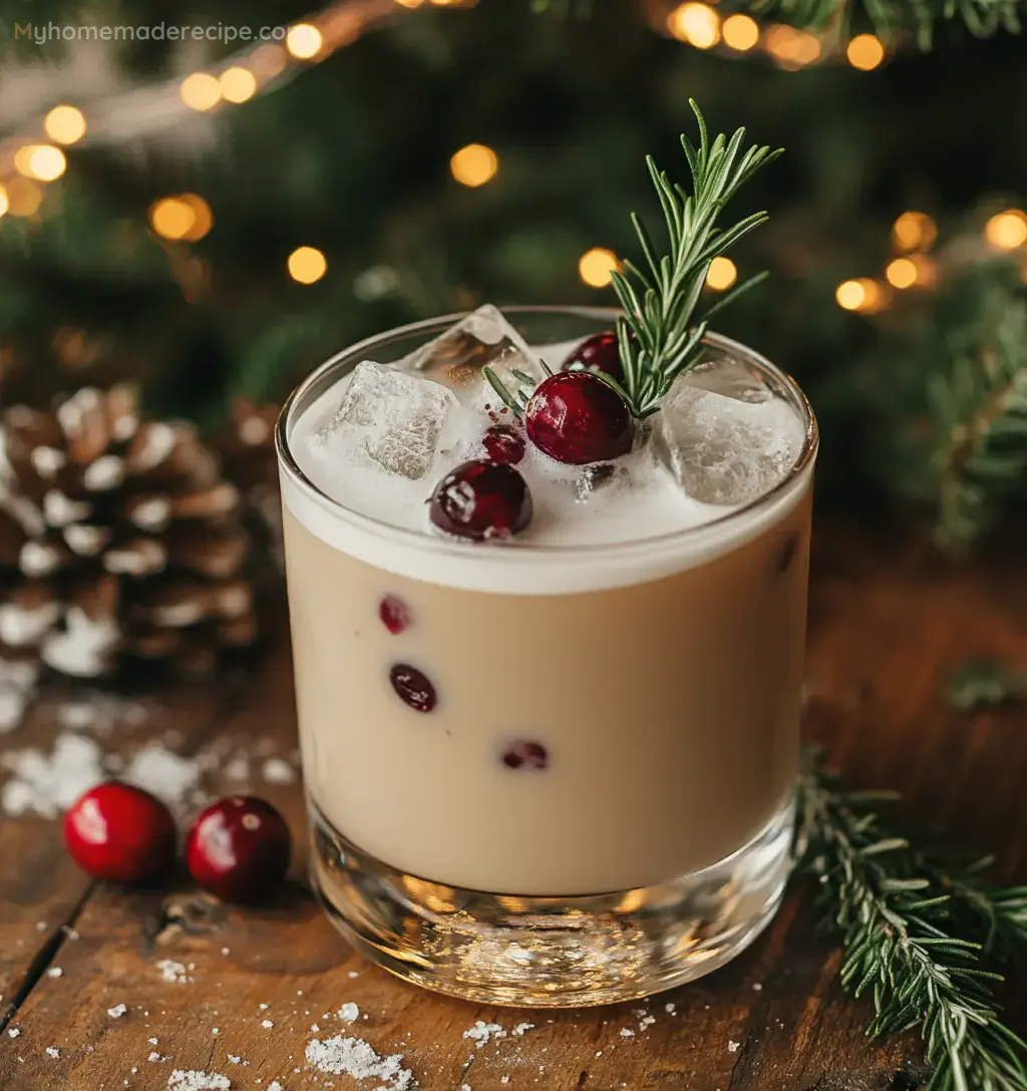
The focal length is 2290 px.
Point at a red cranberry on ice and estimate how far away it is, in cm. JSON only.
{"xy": [579, 419], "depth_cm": 34.2}
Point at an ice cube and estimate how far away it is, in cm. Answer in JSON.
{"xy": [477, 354], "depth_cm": 38.0}
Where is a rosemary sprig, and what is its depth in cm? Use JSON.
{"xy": [683, 265], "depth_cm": 35.6}
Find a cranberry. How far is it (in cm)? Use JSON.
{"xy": [120, 832], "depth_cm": 39.8}
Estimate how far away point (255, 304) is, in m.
0.500
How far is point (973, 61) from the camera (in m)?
0.489
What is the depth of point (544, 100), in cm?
50.2
